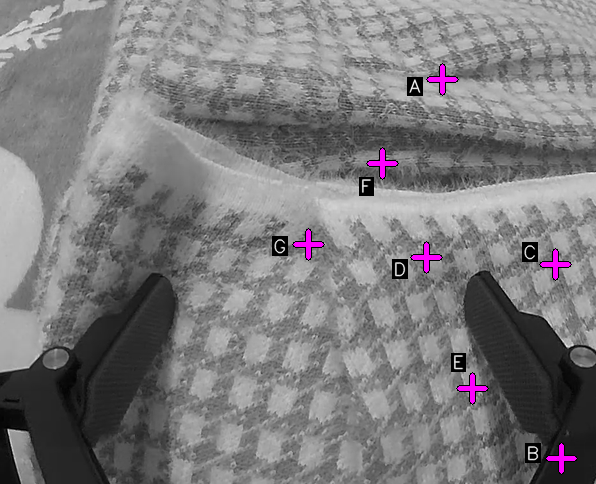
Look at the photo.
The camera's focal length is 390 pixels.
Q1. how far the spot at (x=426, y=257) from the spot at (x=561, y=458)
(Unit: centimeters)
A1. 7.2 cm.

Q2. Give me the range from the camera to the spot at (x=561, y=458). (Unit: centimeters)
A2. 4.8 cm.

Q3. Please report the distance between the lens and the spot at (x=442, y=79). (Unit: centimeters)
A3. 14.7 cm.

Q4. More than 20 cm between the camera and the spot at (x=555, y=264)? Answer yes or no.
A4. No.

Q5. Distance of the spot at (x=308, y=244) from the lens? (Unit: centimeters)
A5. 11.3 cm.

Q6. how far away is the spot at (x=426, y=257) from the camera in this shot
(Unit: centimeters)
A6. 11.2 cm.

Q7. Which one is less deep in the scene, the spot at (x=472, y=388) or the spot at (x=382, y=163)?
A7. The spot at (x=472, y=388).

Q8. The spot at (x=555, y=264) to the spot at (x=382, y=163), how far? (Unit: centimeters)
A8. 7.0 cm.

